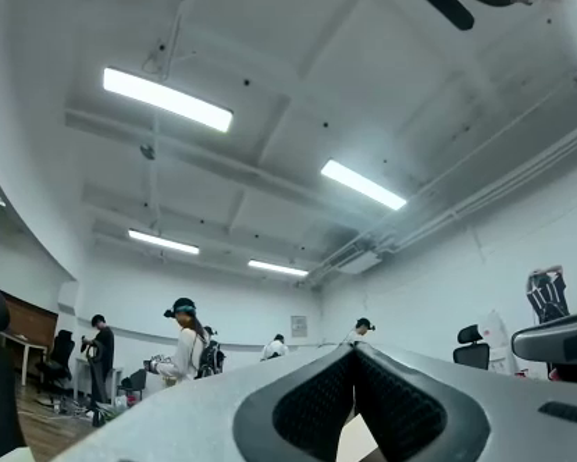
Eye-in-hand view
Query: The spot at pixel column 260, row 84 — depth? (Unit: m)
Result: Around 2.14 meters.
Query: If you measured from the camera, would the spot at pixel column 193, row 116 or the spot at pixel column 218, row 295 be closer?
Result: The spot at pixel column 193, row 116.
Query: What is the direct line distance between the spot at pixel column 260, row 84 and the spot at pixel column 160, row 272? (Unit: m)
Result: Around 4.13 meters.
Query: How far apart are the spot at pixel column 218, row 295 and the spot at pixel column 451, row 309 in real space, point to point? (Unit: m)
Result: Around 4.60 meters.
